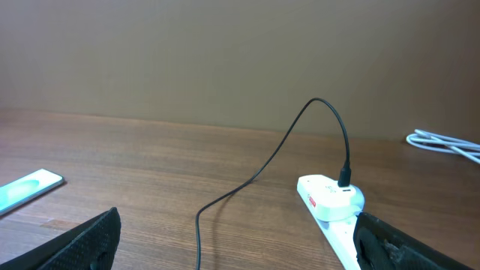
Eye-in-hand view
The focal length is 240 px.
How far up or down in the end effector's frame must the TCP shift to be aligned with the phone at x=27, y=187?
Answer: 16.7 centimeters down
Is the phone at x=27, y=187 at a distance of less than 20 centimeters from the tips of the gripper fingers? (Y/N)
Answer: N
